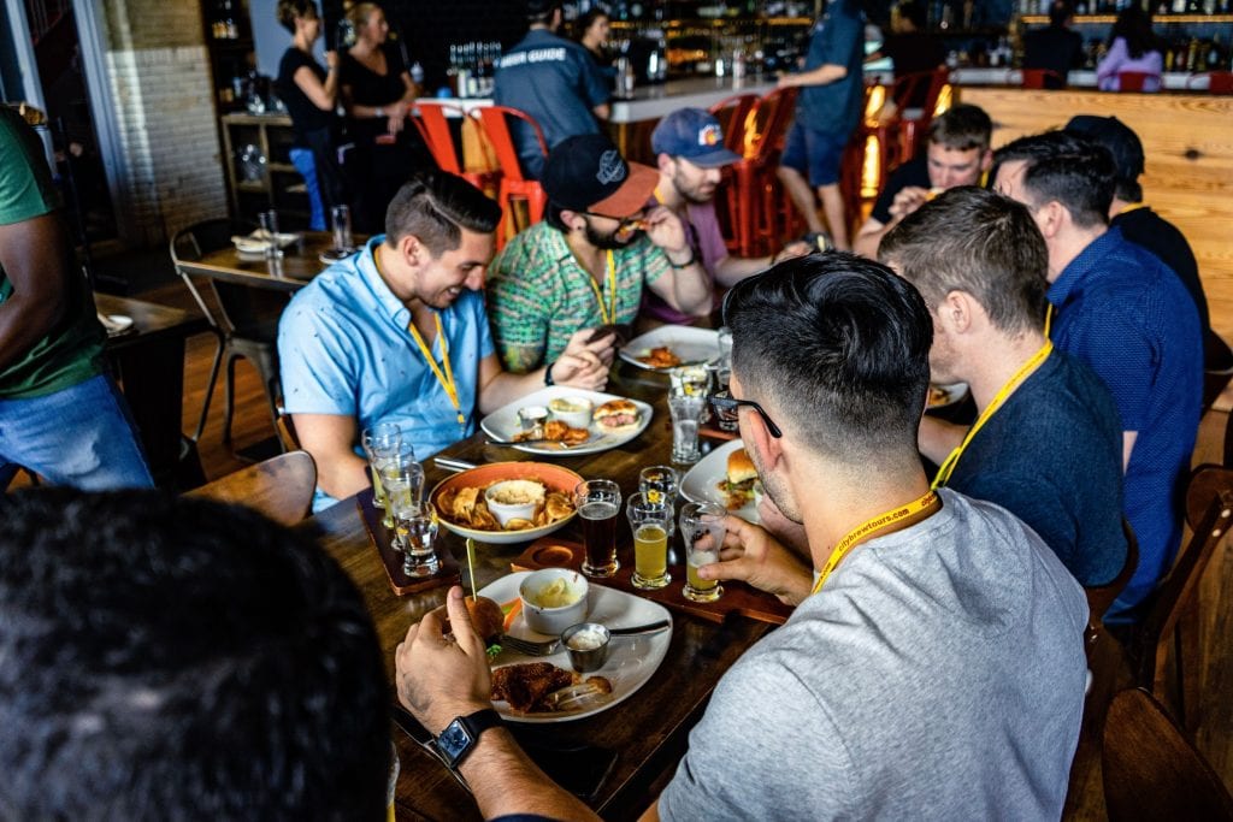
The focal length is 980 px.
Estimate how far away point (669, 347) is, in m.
3.23
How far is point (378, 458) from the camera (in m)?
2.13
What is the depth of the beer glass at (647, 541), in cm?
183.4
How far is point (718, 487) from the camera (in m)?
2.24
